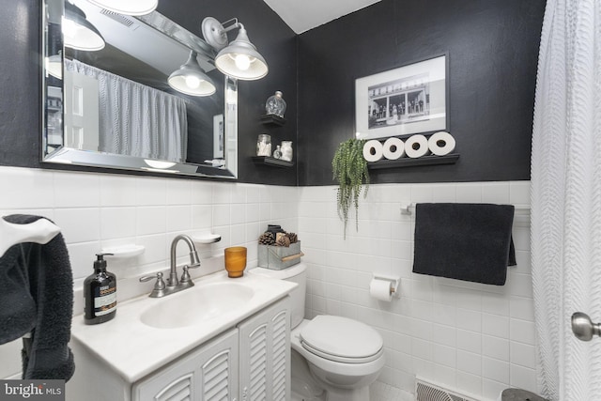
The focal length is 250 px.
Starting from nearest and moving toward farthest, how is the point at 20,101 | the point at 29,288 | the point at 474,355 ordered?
the point at 29,288
the point at 20,101
the point at 474,355

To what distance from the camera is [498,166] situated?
133cm

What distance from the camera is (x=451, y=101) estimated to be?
1445 millimetres

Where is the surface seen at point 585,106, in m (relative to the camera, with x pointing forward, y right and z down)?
(0.60, 0.68, -0.23)

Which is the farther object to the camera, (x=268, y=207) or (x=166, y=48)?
(x=268, y=207)

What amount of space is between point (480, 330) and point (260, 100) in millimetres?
1870

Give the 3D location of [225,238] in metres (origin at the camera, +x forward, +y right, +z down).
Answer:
(1.40, -0.42, 0.21)

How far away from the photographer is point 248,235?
1553mm

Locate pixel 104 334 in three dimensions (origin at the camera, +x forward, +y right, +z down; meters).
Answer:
(0.73, -0.57, 0.39)

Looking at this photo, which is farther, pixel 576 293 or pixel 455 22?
pixel 455 22

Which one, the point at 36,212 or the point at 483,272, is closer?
the point at 36,212

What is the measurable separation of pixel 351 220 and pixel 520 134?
102cm

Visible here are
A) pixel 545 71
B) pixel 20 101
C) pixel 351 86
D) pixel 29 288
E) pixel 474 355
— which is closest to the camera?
pixel 29 288

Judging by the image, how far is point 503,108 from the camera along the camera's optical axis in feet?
4.35

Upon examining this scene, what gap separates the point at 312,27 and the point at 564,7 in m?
1.48

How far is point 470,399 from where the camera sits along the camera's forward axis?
138 cm

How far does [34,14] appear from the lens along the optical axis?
78 centimetres

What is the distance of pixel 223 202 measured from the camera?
1.39 metres

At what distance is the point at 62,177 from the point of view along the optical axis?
820 mm

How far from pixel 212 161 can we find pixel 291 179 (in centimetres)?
73

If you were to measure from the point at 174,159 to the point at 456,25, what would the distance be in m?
1.71

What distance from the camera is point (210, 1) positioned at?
1.34 meters

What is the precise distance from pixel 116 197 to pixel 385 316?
162cm
